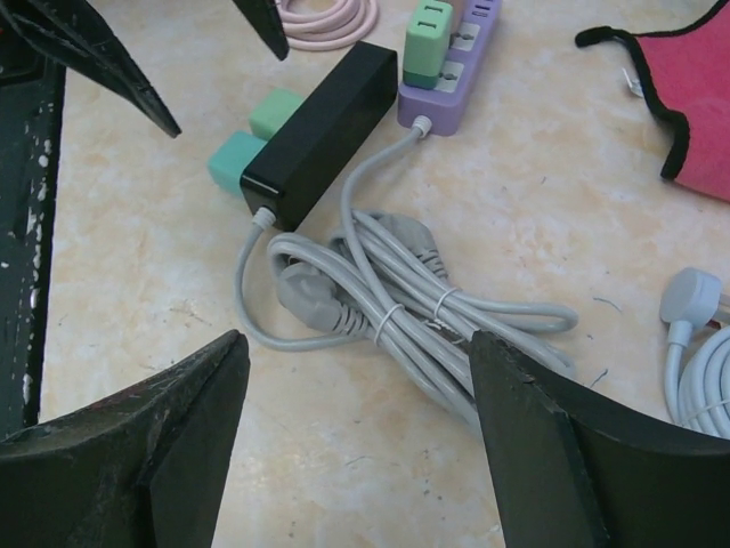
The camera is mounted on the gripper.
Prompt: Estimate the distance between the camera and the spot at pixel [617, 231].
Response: 34.0 centimeters

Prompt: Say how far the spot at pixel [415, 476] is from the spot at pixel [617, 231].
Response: 21.6 centimeters

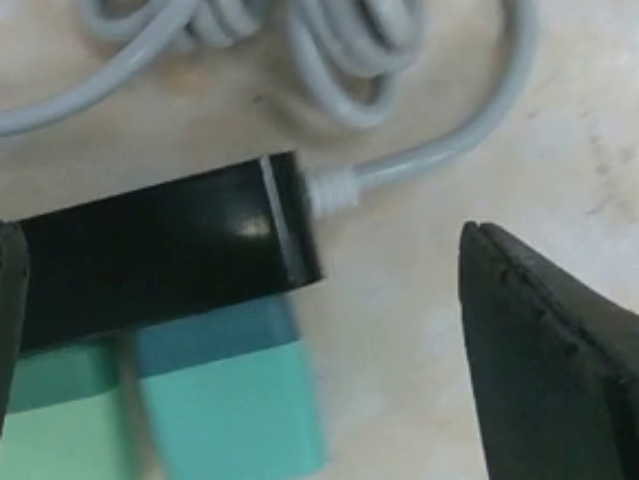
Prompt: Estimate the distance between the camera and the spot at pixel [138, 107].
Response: 26.3 centimeters

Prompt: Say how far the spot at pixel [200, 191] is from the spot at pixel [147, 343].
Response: 4.6 centimeters

